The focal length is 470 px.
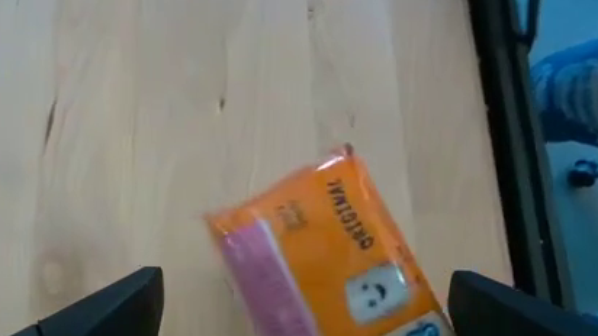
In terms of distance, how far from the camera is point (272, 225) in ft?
0.345

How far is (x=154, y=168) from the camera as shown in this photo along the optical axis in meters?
0.234

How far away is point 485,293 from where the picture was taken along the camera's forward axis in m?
0.092

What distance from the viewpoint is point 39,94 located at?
9.38 inches

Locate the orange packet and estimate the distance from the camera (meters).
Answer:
[351,310], 0.101 meters

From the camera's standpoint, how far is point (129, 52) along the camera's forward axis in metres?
0.253

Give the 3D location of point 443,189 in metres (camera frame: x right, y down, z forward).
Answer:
(0.075, 0.012, 0.253)

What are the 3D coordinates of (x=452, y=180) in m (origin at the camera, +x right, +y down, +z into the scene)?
(0.080, 0.007, 0.255)

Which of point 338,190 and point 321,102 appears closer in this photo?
point 338,190

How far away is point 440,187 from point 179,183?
0.445ft

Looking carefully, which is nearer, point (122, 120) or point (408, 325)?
point (408, 325)

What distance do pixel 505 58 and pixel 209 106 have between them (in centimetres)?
17.0

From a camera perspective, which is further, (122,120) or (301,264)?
(122,120)

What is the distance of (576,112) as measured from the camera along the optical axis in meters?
0.690

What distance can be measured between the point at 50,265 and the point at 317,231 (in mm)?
165

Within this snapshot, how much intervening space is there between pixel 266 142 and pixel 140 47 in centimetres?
8.7

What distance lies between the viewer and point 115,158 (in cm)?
23.3

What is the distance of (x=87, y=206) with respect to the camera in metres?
0.223
